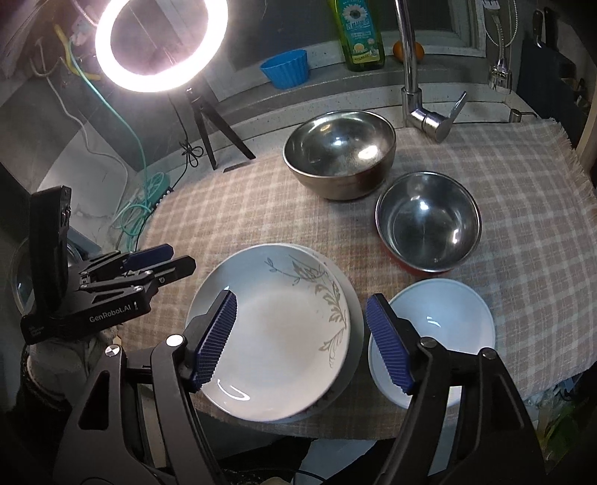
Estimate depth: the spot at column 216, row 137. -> About 53.2 centimeters.
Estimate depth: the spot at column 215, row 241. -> About 34.3 centimeters.
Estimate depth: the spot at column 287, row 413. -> About 14.6 centimeters.
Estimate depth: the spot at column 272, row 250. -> About 24.5 centimeters.
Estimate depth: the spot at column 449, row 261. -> About 18.5 centimeters.
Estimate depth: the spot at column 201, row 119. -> About 40.2 centimeters.
